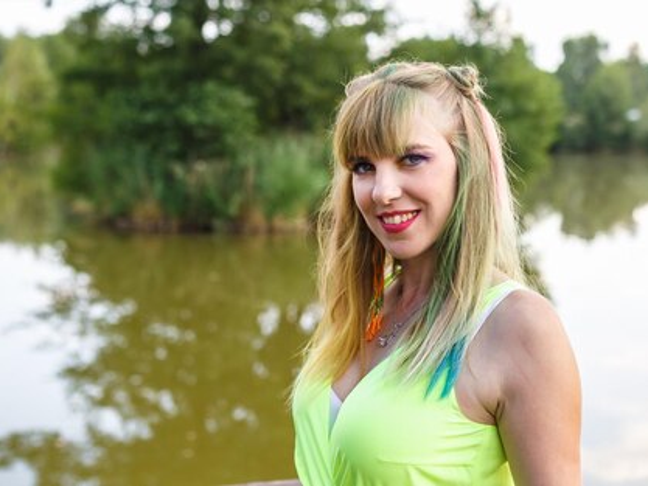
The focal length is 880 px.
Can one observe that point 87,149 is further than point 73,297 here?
Yes

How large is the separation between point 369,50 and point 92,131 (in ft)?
16.7

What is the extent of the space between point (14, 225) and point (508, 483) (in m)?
14.9

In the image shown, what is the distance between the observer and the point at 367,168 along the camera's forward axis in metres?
1.40

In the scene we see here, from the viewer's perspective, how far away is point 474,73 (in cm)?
138

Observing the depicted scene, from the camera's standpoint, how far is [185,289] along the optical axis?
9.30 meters

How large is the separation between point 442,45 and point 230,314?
1111 cm

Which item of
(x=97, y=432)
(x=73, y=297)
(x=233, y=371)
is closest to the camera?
(x=97, y=432)

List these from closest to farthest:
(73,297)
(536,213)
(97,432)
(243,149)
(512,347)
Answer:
1. (512,347)
2. (97,432)
3. (73,297)
4. (243,149)
5. (536,213)

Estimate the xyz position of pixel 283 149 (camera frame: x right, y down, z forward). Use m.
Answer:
(-0.62, -1.42, 13.34)

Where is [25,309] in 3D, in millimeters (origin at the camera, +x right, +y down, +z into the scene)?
(-2834, 635, 8271)

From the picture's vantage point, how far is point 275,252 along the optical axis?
11.6 m

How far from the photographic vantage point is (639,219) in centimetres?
1537

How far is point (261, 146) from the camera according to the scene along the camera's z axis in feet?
43.9

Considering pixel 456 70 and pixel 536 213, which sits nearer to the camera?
pixel 456 70

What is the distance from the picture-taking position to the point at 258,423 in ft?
17.2

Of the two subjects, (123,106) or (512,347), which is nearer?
(512,347)

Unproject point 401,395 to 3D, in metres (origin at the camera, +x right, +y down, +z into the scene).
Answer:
(0.11, 0.22, 1.26)

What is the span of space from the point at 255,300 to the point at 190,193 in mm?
4979

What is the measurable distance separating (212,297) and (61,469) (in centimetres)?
439

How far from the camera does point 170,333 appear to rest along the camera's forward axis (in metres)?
7.40

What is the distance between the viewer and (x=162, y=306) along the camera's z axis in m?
8.48

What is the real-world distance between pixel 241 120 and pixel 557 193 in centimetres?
1089
